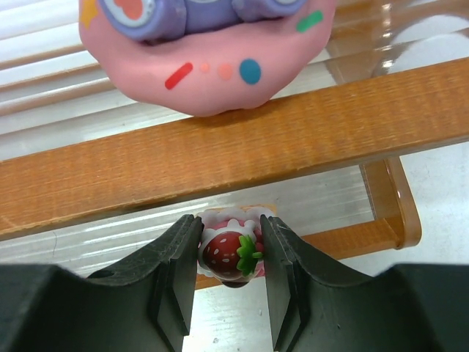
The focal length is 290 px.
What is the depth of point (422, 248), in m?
0.209
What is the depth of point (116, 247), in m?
0.225
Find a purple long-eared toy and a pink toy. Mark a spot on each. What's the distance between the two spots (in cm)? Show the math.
Purple long-eared toy: at (155, 20), depth ≈ 5.3 cm
Pink toy: at (209, 73), depth ≈ 5.8 cm
Offset across the image ≈ 1.3 cm
Depth offset = 5.8 − 5.3 = 0.5 cm
Total distance = √(offset across the image² + depth offset²) = √(1.3² + 0.5²) = 1.4 cm
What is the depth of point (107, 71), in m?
0.064
